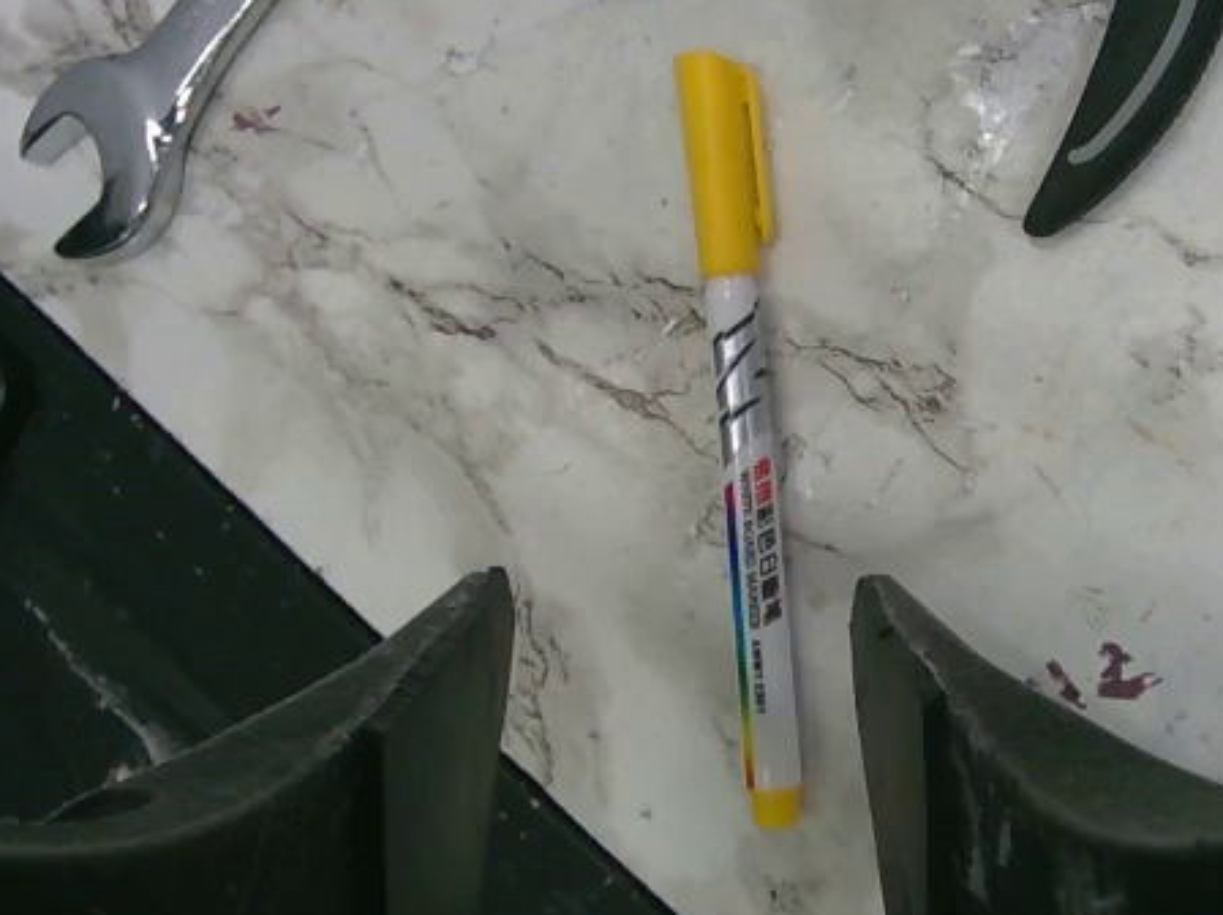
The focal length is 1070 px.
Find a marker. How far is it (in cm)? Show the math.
Location: (720, 88)
Opposite edges: (716, 55), (791, 822)
Apparent size = √((791 − 716)² + (822 − 55)²) = 771 px
Physical size ≈ 14.1 cm
Distance from the camera = focal length × physical size / apparent size = 1070 × 14.1 / 771 = 19.6 cm
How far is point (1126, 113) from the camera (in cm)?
16.8
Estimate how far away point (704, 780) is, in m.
0.209
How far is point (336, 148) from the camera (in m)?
0.237
